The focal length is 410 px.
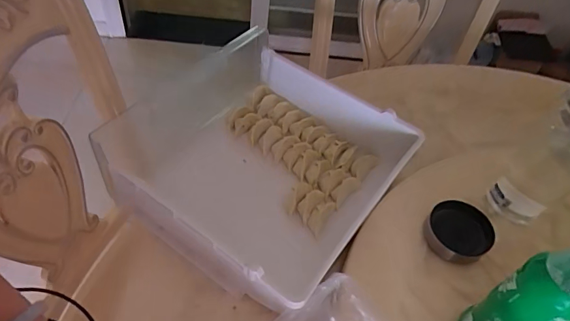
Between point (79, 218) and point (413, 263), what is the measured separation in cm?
59.4

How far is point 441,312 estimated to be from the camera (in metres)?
0.552

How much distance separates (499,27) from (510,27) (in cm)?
4.9

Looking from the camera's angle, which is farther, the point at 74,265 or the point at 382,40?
the point at 382,40

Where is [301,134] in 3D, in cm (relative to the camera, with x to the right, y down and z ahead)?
(2.9, -4.7, 74.2)

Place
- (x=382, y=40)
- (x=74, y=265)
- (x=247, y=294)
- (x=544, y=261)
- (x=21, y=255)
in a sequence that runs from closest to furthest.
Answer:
(x=544, y=261) < (x=247, y=294) < (x=21, y=255) < (x=74, y=265) < (x=382, y=40)

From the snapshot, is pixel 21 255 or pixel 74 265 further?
pixel 74 265

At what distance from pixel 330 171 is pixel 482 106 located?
37.6 cm

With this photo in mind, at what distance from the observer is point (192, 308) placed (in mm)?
556

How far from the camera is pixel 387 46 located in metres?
1.186

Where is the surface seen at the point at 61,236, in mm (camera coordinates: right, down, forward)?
(-409, 139, 729)

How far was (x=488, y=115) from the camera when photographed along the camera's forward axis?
0.836 meters

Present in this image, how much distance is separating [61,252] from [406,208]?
0.607 m

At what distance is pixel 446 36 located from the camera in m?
1.176

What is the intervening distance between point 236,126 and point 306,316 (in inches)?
14.98

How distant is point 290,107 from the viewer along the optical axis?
30.82 inches

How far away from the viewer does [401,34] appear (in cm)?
116.8

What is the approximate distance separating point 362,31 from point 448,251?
744 millimetres

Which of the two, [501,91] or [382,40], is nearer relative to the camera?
[501,91]

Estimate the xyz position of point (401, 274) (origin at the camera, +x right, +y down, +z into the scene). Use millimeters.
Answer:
(156, 153, 572)

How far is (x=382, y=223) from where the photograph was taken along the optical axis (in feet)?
2.018

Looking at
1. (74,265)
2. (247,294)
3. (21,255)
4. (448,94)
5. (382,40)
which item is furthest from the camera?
(382,40)

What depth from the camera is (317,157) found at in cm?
70.9
